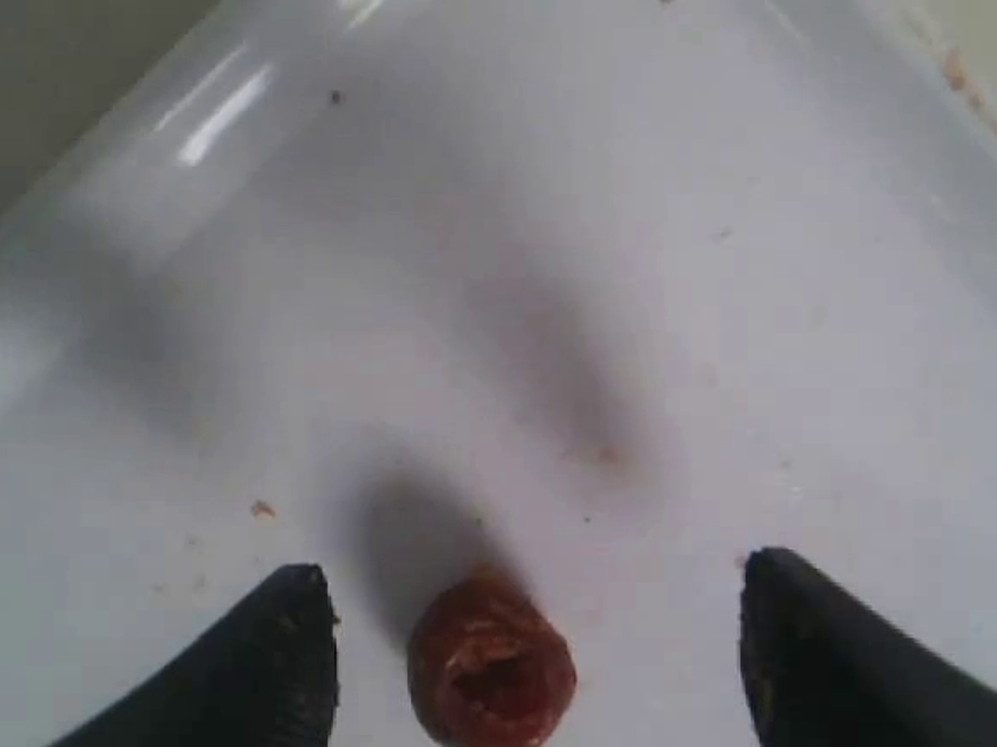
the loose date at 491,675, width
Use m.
0.025
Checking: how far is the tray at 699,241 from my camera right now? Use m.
0.140
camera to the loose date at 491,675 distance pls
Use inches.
5.1
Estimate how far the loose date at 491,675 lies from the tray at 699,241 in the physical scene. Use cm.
7.6
